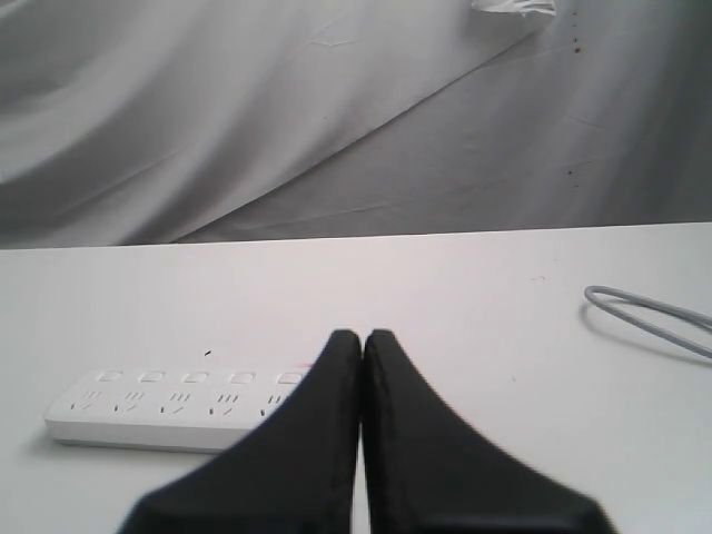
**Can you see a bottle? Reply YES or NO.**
NO.

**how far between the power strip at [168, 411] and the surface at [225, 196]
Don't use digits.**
Forty-one inches.

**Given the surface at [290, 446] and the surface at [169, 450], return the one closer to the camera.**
The surface at [290, 446].

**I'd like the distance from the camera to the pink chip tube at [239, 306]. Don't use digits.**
No pink chip tube in view.

